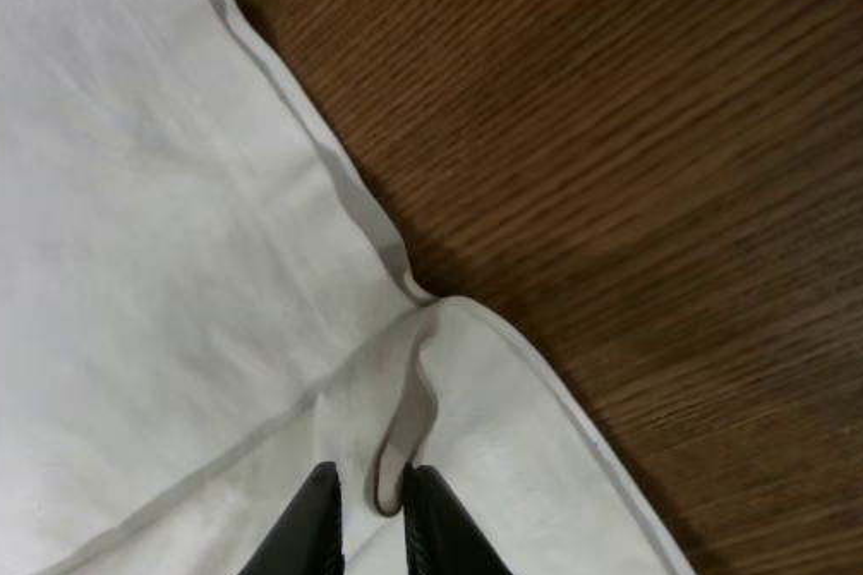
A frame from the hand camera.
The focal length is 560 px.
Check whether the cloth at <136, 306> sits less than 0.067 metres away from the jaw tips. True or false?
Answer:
False
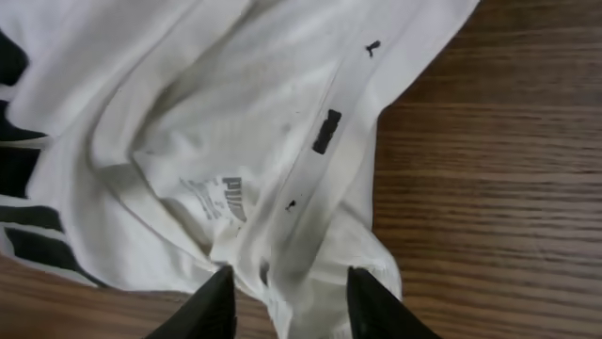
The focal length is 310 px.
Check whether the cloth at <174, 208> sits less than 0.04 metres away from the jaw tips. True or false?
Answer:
False
